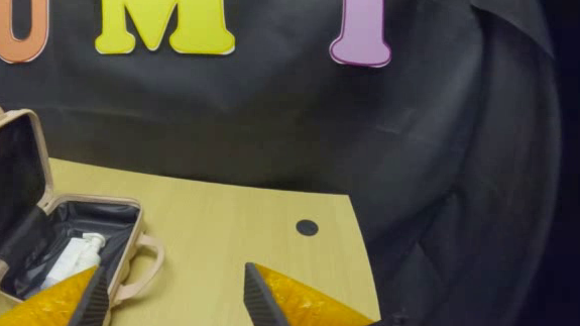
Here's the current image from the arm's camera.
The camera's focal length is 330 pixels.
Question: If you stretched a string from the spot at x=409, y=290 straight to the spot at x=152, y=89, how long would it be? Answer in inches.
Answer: 43.2 inches

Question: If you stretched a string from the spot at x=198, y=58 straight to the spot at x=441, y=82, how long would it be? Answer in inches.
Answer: 22.5 inches

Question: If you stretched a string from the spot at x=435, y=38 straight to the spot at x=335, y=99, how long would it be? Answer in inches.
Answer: 11.9 inches

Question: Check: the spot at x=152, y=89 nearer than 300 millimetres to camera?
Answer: No

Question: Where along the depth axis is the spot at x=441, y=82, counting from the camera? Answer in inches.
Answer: 28.4 inches

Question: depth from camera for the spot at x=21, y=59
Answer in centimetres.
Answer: 66.5 centimetres

